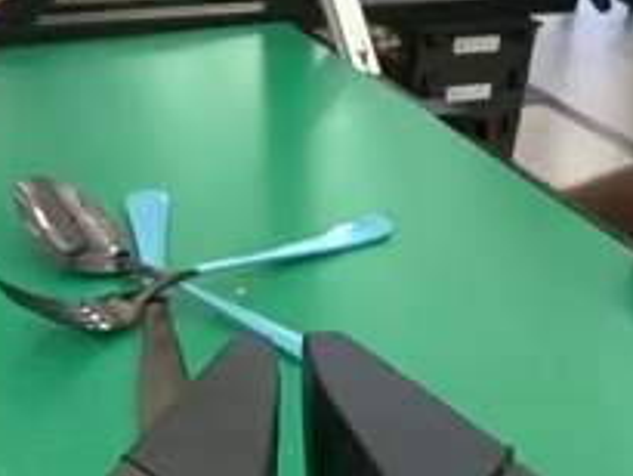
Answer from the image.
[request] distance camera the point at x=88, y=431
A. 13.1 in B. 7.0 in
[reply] A. 13.1 in
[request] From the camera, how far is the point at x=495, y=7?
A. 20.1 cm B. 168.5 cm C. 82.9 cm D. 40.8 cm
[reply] C. 82.9 cm
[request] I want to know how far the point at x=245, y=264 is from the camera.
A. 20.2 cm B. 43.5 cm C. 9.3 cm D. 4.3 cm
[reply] B. 43.5 cm
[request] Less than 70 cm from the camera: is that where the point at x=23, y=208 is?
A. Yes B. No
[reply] A. Yes
